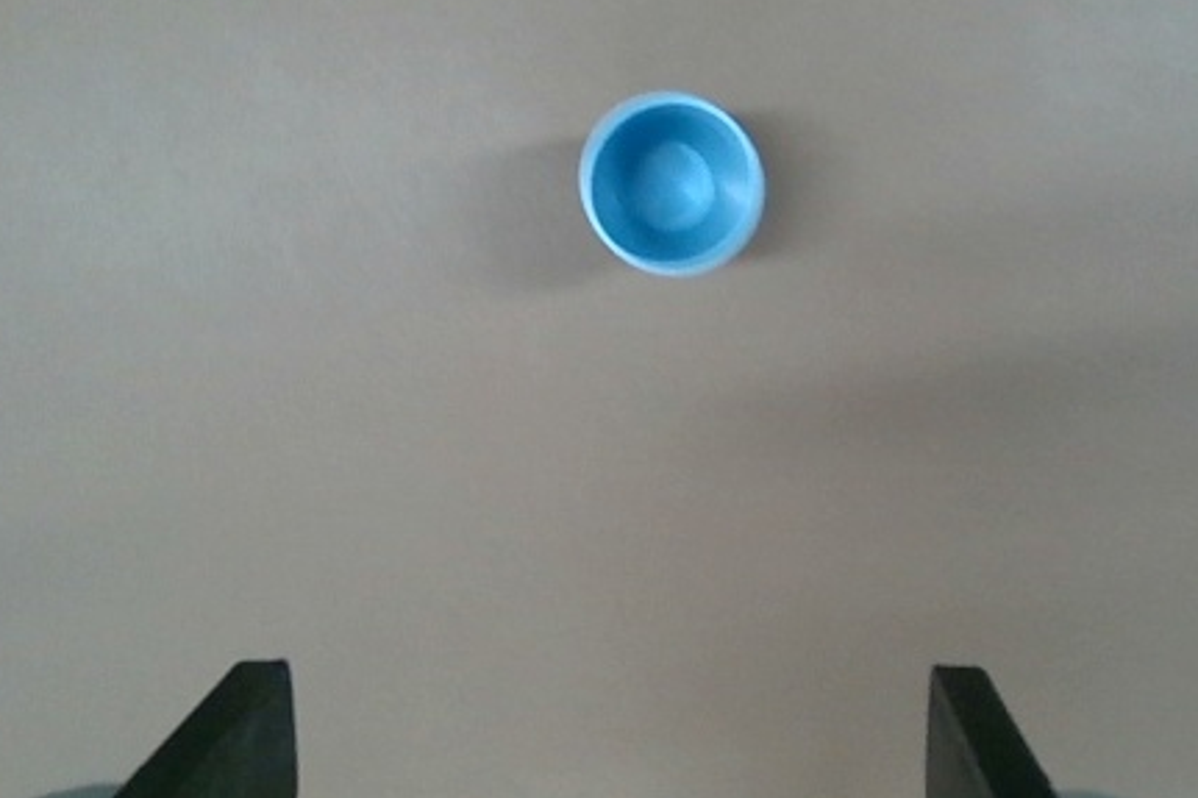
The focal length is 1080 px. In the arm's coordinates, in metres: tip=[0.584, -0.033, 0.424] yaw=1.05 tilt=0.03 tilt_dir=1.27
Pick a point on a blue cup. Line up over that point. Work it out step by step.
Blue cup: at (674, 184)
Where the gripper would land: (636, 375)
Offset right in the image: about 0.022 m
Offset up in the image: about 0.102 m
Image right, in the arm's axes = (cos(yaw), sin(yaw)) = (cos(1.05), sin(1.05)) = (0.498, 0.867)
Image up, in the arm's axes = (-sin(yaw), cos(yaw)) = (-0.867, 0.498)
Move = offset right * image right + offset up * image up = 0.022 * (0.498, 0.867) + 0.102 * (-0.867, 0.498) = (-0.077, 0.070) m
Goal = tip + move = (0.584, -0.033) + (-0.077, 0.070) = (0.507, 0.037) m
Distance to move = sqrt((-0.077)^2 + 0.070^2) = 0.104 m
Already lined up (within 0.02 m)? 0.104 >= 0.02, so no
